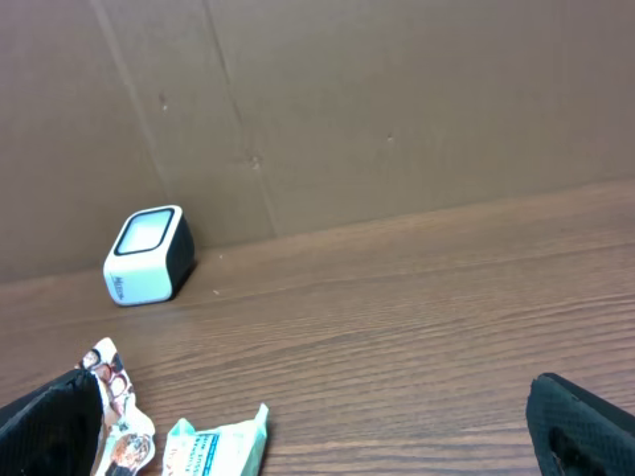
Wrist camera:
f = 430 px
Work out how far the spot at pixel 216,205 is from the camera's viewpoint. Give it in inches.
25.6 inches.
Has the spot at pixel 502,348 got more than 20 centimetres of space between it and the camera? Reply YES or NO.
YES.
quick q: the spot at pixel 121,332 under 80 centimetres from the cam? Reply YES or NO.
YES.
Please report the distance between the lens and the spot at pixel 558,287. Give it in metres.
0.397 metres.
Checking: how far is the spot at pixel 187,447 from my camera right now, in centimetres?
29.2 centimetres.
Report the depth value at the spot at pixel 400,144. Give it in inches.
22.7 inches.
